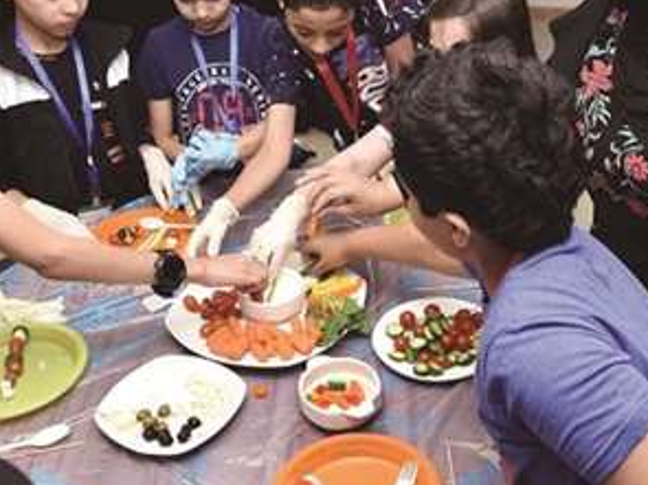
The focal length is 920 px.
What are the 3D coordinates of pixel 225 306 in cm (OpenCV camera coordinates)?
(-18, 11, 168)

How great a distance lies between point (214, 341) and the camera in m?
1.62

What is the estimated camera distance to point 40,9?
2.24 meters

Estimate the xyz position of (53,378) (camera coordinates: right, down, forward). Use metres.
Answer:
(-0.45, 0.23, 1.59)

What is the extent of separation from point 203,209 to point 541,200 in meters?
1.19

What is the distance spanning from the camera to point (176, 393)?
152 cm

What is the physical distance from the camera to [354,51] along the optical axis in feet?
7.99

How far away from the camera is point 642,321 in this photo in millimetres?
1058

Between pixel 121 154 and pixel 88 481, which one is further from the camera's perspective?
pixel 121 154

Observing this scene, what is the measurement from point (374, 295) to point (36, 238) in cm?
61

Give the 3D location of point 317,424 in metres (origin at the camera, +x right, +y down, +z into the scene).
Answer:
(-0.01, 0.28, 1.44)

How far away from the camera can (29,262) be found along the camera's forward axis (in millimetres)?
1632

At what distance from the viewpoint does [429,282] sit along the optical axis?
1765mm

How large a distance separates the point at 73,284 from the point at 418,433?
80cm

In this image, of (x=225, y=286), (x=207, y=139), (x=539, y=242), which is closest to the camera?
(x=539, y=242)

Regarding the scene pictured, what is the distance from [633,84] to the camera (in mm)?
1457

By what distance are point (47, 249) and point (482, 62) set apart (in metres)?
0.89

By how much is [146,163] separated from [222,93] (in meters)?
0.28

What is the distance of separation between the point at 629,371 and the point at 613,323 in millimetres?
77

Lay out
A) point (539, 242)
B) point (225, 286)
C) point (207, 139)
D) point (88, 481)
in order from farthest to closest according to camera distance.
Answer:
point (207, 139) > point (225, 286) > point (88, 481) > point (539, 242)

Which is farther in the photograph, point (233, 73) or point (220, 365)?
point (233, 73)

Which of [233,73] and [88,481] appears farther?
[233,73]

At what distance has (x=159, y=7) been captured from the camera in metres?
4.20
